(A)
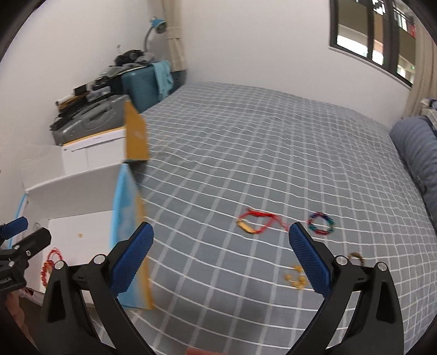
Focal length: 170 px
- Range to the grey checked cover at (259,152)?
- 52.7 centimetres.
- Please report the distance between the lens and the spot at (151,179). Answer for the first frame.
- 41.4 centimetres.
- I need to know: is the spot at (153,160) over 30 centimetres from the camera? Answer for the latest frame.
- Yes.
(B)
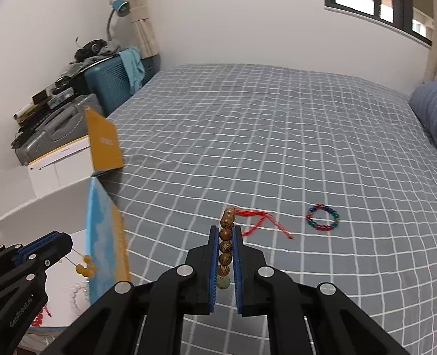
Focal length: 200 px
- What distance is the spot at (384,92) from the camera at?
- 70.0 centimetres.
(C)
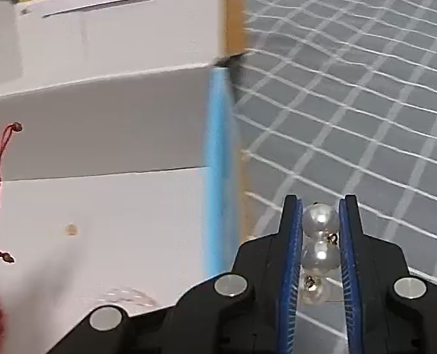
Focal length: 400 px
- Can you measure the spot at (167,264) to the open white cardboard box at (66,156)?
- 14.8 centimetres.
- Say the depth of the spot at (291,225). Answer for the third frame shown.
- 10.7 centimetres.
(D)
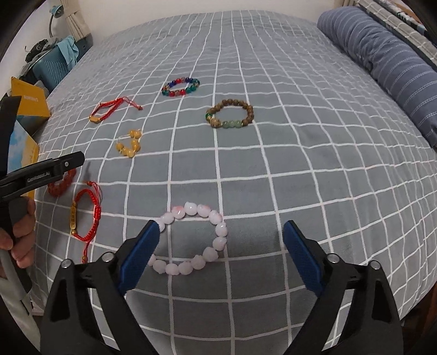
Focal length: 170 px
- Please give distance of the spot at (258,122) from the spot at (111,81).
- 41.9 centimetres.
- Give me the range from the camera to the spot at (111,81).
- 32.7 centimetres.
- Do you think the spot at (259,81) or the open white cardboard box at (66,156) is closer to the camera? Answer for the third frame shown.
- The open white cardboard box at (66,156).
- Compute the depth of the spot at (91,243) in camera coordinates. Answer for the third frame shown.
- 36.1 centimetres.
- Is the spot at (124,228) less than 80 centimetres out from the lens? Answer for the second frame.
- Yes.
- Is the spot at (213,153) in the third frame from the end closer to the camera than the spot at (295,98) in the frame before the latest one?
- No.
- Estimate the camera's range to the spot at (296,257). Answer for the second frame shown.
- 28.4 centimetres.
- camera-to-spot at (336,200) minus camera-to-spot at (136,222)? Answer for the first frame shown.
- 10.5 centimetres.
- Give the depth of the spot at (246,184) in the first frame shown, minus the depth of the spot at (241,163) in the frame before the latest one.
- 6.7 centimetres.
